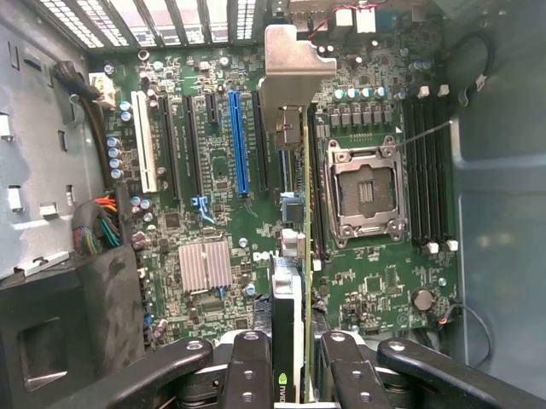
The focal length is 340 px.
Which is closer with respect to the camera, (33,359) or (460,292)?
(33,359)

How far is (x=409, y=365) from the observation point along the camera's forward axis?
3.58 inches

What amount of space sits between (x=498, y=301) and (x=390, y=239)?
0.104 metres

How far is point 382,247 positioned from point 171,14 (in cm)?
26.9

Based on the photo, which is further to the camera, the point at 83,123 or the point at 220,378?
the point at 83,123

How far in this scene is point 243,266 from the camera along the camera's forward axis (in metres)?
0.314

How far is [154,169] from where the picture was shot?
0.296 metres

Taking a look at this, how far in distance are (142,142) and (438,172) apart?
0.913 ft

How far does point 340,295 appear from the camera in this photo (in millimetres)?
327

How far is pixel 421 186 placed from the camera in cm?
32.6

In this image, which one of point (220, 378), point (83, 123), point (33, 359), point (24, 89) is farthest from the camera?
point (83, 123)

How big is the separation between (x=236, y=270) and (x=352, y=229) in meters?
0.116

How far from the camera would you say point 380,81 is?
317 mm

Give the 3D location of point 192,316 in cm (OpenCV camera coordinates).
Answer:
(-7.4, 10.0, 31.0)

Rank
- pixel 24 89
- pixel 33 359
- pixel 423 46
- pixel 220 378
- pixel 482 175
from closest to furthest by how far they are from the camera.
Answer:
1. pixel 220 378
2. pixel 33 359
3. pixel 24 89
4. pixel 482 175
5. pixel 423 46

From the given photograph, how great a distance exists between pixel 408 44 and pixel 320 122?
11.5 cm

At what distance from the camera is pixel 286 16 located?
0.287 meters

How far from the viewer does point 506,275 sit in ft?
0.914

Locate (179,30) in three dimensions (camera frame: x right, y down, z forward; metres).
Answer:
(-0.074, -0.142, 0.264)

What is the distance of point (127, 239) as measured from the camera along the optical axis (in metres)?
0.283

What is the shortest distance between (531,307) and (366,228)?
140 millimetres

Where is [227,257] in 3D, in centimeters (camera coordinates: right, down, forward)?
(-4.1, 4.5, 30.9)

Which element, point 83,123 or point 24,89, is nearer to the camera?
point 24,89
